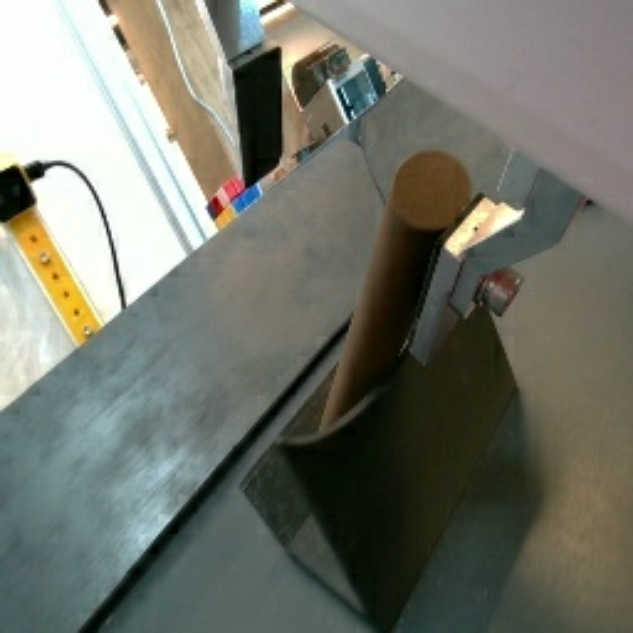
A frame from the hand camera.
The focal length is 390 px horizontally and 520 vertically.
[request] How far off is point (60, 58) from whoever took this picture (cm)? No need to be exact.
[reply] 50cm
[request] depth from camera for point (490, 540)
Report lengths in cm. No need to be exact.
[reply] 15cm
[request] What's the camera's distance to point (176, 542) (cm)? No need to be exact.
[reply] 31cm
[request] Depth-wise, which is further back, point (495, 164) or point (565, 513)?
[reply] point (495, 164)
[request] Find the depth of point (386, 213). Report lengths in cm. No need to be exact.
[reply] 12cm
